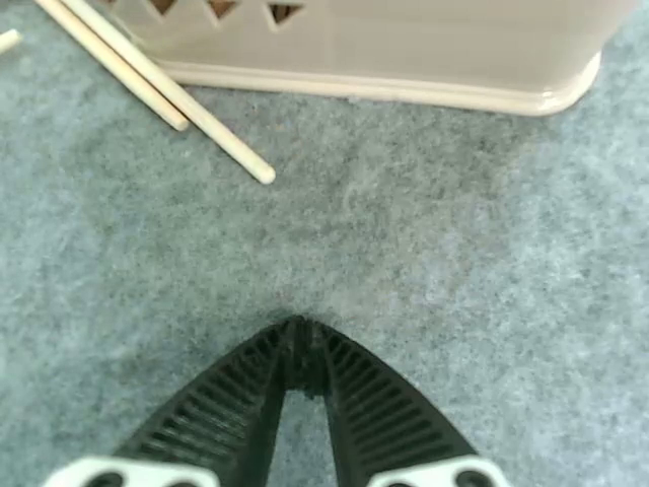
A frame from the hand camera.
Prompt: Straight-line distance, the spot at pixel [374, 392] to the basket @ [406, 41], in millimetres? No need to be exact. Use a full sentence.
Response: The segment joining the spot at pixel [374, 392] and the basket @ [406, 41] has a length of 97 mm.

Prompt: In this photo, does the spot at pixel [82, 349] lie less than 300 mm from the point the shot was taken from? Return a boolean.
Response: true

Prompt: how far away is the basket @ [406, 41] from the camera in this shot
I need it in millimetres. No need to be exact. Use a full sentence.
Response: The range from the camera to the basket @ [406, 41] is 133 mm.

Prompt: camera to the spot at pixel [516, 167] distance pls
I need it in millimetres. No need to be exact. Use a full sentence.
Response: The spot at pixel [516, 167] appears at a camera distance of 147 mm.

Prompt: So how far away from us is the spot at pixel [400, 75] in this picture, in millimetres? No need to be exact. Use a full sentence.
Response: The spot at pixel [400, 75] lies at roughly 151 mm from the camera.

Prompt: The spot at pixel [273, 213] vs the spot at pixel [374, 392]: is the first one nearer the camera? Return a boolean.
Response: false

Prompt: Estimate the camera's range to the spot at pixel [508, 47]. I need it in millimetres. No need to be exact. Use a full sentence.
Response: Looking through the camera, the spot at pixel [508, 47] is about 128 mm away.

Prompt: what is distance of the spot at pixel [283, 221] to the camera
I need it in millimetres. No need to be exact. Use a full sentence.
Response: The image puts the spot at pixel [283, 221] at a depth of 153 mm.

